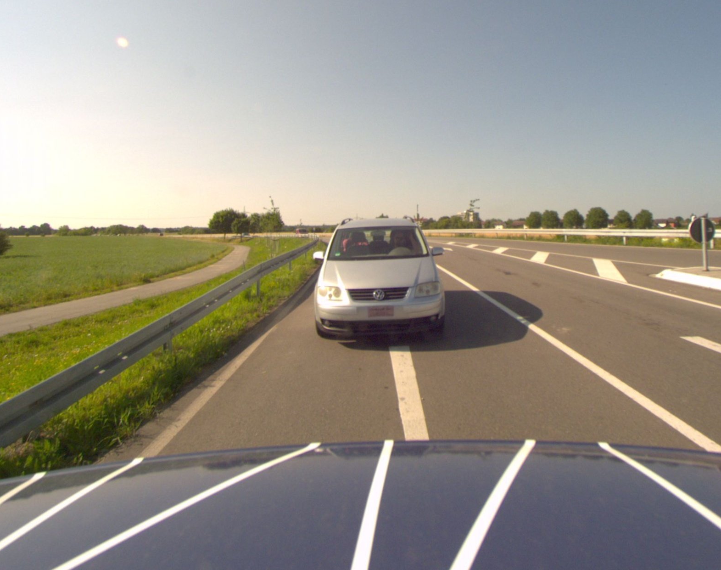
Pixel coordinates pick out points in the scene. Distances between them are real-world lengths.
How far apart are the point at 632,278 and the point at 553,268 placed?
8.74 ft

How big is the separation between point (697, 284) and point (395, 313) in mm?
7519

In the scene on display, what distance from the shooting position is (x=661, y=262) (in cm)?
1300

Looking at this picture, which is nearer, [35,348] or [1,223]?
[35,348]

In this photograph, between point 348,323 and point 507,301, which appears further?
point 507,301

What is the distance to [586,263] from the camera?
13388mm

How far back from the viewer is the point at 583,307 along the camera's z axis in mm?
7412

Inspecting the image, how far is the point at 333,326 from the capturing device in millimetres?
5136

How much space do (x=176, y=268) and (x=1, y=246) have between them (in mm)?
42162

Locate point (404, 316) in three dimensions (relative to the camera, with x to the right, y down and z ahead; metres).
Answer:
(0.57, 0.36, 5.18)

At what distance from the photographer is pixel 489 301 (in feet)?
27.7

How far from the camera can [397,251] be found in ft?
23.3

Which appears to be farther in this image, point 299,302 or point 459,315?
point 299,302

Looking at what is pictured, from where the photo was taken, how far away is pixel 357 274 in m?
5.68

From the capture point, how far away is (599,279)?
1025cm

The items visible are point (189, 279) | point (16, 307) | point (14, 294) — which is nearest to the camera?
point (16, 307)

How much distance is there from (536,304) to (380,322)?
4.18 meters

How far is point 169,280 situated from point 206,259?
20.6m

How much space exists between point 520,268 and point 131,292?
57.5ft

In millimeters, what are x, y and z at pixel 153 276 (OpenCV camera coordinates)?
(-13106, -669, 28010)

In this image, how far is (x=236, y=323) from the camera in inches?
296

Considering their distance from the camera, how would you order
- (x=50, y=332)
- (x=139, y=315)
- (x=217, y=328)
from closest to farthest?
(x=217, y=328) < (x=50, y=332) < (x=139, y=315)

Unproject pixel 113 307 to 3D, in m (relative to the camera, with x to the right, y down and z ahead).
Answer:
(-8.61, 0.68, 15.67)
